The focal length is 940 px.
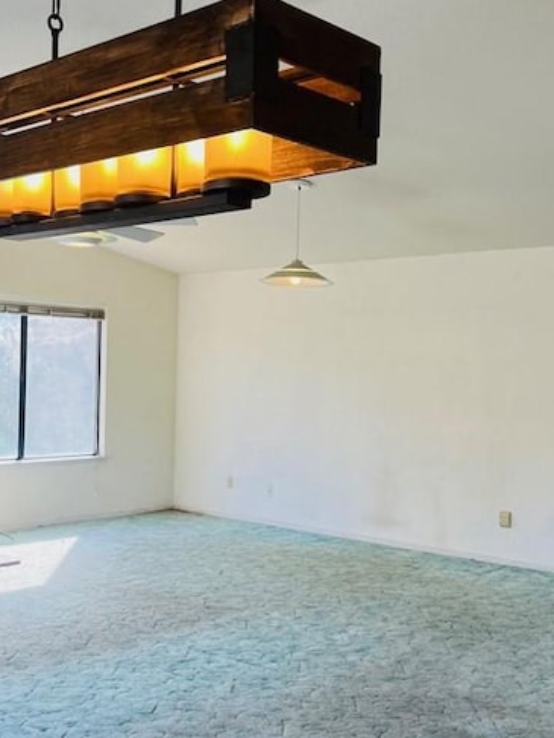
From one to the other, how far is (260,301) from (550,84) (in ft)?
15.3

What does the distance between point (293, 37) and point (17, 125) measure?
2.13 feet

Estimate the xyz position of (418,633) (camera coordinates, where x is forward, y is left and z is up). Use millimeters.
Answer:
(5345, -786, -1486)

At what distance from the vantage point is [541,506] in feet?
23.7

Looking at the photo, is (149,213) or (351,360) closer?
(149,213)

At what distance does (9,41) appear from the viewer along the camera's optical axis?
4053 mm

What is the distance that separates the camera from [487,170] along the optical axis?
19.2ft

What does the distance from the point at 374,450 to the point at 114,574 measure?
2667 mm

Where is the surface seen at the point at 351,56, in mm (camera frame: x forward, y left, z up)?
(1556, -121, 514)

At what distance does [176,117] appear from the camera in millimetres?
1440

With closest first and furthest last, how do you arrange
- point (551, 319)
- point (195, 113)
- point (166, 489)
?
point (195, 113) < point (551, 319) < point (166, 489)

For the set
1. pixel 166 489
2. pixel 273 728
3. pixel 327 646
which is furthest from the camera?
pixel 166 489

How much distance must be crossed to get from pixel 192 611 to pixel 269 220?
3.23 metres

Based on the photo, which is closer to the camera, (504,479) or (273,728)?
(273,728)

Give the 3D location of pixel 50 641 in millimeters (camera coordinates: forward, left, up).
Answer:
(4913, 1204, -1451)

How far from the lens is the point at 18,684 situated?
4236mm

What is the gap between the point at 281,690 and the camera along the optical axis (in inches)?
171

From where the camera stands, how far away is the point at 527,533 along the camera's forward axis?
731 cm

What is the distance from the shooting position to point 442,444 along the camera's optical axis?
7749mm

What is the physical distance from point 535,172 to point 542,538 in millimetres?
2873

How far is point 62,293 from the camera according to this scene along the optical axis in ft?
27.3

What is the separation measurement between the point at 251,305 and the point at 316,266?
818 mm

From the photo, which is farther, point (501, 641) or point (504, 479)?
point (504, 479)
